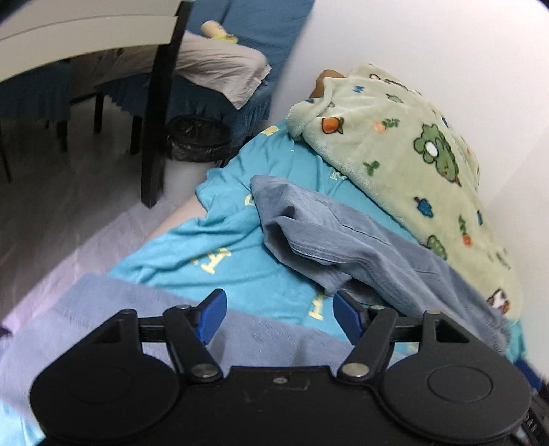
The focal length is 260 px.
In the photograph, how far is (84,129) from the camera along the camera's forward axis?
91.9 centimetres

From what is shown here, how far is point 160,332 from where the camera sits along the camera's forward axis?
0.290 ft

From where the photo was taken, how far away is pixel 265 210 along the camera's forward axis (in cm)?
35.6

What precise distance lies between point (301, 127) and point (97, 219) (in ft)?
2.24

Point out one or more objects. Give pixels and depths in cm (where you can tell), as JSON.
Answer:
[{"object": "dark table leg", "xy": [158, 103], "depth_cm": 53.7}, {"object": "flatter light blue cloth", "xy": [103, 309], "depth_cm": 19.7}, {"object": "crumpled grey-blue garment", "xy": [343, 237], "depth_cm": 29.7}, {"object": "turquoise bed sheet", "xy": [233, 267], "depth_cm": 30.1}, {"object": "black bin", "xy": [198, 137]}, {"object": "green dinosaur-print blanket", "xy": [412, 154], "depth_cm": 54.5}]

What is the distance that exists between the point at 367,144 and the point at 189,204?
0.42 metres

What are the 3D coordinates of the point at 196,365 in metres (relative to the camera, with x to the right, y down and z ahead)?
(-0.023, 0.035, 0.061)

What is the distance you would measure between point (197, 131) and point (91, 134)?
26.46 inches

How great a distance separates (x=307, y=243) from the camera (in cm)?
29.3

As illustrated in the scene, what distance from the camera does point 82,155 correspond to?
811 mm

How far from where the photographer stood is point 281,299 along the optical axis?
29.5 centimetres

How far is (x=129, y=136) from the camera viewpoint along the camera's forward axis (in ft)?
3.28

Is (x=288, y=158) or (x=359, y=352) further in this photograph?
(x=288, y=158)

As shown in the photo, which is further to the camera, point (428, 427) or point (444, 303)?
point (444, 303)

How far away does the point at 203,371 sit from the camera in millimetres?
58

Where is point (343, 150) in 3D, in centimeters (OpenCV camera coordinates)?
(14.1, -19.4, 54.8)

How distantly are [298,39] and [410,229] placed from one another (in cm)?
93.4

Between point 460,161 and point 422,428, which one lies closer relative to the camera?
point 422,428
